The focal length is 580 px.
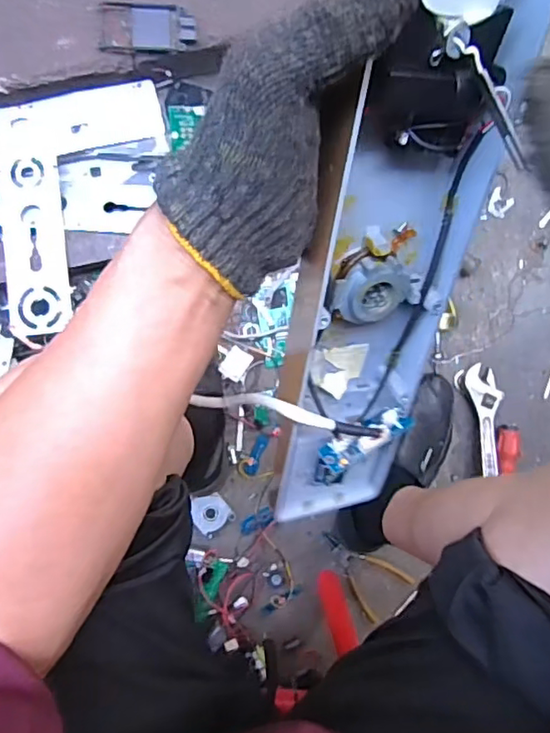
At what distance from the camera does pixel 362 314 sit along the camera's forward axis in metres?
0.299

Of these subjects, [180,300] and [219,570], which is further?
[219,570]

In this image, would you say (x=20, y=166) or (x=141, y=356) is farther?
(x=20, y=166)

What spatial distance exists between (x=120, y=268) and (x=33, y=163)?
2.062ft

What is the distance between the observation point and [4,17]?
0.735 metres

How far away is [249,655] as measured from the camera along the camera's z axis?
0.765 meters

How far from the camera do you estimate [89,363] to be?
23.8cm

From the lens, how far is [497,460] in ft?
2.598

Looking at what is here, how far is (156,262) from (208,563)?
0.603 meters

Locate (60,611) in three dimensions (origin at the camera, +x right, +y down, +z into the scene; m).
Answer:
(-0.090, 0.103, 0.247)

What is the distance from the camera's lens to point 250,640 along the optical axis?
30.14 inches

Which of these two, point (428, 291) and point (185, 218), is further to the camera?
point (428, 291)

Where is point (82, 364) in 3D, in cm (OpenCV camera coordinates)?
(-7.8, -0.1, 23.8)

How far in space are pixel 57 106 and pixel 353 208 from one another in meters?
0.650

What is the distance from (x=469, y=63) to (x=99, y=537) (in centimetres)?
24.8

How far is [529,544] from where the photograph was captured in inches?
14.39

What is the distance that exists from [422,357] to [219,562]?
1.793 feet

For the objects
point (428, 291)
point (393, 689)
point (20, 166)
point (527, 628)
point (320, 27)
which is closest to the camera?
point (320, 27)

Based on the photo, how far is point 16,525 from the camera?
0.751 feet

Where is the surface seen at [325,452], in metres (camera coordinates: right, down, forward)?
(0.030, 0.050, 0.337)

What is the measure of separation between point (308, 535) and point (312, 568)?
0.053 metres

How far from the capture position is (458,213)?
0.941 ft

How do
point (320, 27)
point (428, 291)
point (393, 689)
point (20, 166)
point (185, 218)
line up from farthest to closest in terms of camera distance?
point (20, 166)
point (393, 689)
point (428, 291)
point (185, 218)
point (320, 27)
